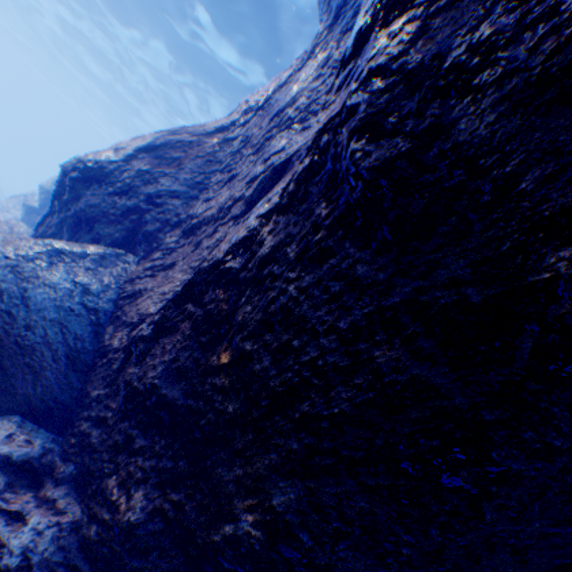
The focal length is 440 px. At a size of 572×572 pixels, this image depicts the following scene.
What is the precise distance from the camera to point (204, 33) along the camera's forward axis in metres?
19.1

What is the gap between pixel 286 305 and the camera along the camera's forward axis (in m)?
2.09

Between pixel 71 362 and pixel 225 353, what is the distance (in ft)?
6.55

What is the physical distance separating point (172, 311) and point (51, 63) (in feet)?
184

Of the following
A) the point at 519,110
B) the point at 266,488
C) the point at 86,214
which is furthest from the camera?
the point at 86,214

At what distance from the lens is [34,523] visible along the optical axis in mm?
2483

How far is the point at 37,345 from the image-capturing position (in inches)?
139

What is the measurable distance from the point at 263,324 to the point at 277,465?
68 cm

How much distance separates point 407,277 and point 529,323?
18.7 inches

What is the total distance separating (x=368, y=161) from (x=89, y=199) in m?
4.36

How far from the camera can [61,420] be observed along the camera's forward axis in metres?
3.51

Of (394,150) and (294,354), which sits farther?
(294,354)

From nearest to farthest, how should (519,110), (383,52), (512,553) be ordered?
(519,110) < (512,553) < (383,52)

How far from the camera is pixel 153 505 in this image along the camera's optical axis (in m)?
2.33

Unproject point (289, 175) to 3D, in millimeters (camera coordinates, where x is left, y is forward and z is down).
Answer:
(-3, 2878, -673)

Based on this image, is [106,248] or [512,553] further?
[106,248]

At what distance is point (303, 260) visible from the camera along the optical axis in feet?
6.81

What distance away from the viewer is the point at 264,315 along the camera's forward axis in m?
2.17

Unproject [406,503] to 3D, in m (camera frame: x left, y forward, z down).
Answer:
(-0.45, 1.62, 0.83)

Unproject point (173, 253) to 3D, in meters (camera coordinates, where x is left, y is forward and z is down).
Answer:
(1.09, 4.16, -0.29)

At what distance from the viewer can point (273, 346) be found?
2.09 metres

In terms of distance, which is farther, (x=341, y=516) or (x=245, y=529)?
(x=245, y=529)

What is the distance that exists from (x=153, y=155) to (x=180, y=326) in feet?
10.2
